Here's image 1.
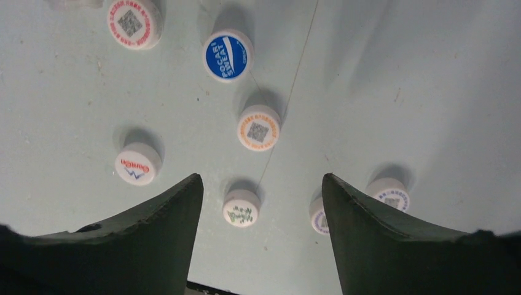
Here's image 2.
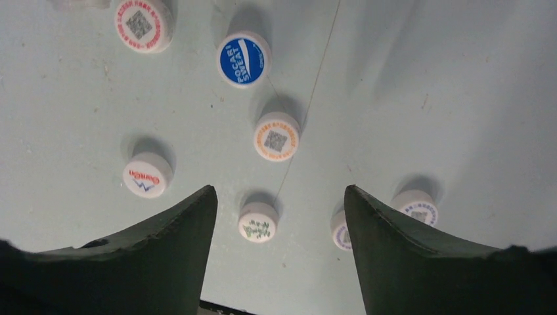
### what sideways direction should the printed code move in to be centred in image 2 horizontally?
Right

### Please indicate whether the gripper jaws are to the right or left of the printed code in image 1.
Right

